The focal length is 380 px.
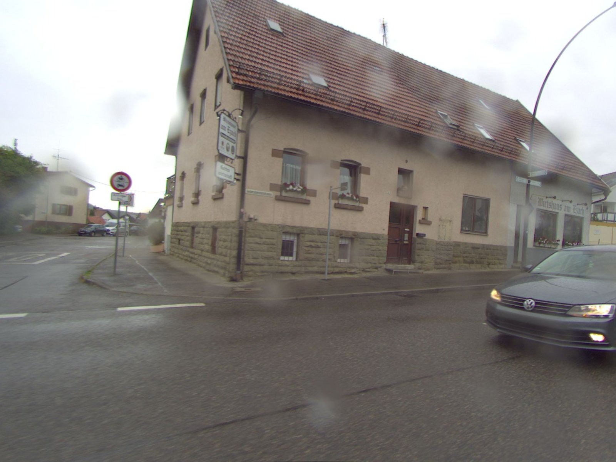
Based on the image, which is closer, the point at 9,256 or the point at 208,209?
the point at 208,209

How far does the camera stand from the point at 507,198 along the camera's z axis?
1729 cm

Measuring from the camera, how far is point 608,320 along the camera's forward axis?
4.32 meters

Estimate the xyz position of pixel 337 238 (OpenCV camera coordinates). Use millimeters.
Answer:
(1027, 259, 12935)

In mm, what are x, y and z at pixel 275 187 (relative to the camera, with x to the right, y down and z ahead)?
(-1005, -1283, 11595)

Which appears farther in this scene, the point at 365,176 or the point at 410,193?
the point at 410,193

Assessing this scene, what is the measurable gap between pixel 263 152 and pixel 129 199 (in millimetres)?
11289

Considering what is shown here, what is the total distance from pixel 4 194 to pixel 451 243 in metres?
32.7

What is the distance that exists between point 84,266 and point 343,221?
9434 millimetres

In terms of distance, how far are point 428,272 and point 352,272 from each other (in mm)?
2910

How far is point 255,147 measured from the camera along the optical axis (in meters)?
11.2

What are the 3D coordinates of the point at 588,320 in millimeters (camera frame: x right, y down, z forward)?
(3341, 1025, 4428)

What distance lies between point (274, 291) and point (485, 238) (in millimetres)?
11093

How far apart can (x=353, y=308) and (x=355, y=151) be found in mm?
5202

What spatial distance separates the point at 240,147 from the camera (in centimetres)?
1100

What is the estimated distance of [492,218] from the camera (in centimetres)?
1674

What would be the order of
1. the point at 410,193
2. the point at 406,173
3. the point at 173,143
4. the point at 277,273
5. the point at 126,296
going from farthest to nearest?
the point at 173,143 → the point at 406,173 → the point at 410,193 → the point at 277,273 → the point at 126,296

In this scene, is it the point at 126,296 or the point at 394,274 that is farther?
the point at 394,274

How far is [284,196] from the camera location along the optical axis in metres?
11.6

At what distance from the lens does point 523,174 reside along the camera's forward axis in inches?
633

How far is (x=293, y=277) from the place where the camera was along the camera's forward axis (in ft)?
37.6

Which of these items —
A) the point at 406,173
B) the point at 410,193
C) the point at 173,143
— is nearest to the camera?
the point at 410,193

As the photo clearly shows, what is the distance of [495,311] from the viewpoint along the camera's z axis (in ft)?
16.5
